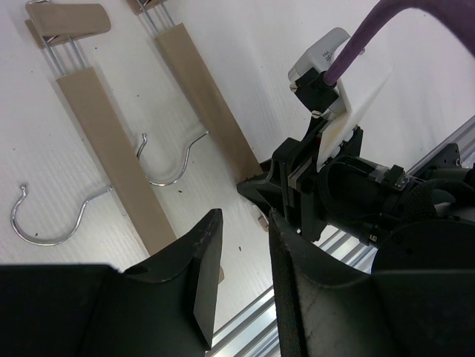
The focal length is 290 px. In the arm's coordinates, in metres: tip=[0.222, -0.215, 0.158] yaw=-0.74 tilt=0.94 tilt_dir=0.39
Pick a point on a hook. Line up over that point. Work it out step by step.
Hook: at (144, 135)
Where the gripper would land: (168, 192)
Error right in the image: about -0.022 m
Error up in the image: about 0.053 m
Image right, in the arm's axes = (cos(yaw), sin(yaw)) = (cos(-0.74), sin(-0.74)) = (0.738, -0.674)
Image up, in the arm's axes = (-sin(yaw), cos(yaw)) = (0.674, 0.738)
Move = error right * image right + error up * image up = -0.022 * (0.738, -0.674) + 0.053 * (0.674, 0.738) = (0.019, 0.054) m
Target = tip + move = (0.222, -0.215) + (0.019, 0.054) = (0.241, -0.161) m
Length of the move = sqrt(0.019^2 + 0.054^2) = 0.057 m
Lined up already (within 0.02 m)? 0.057 >= 0.02, so no
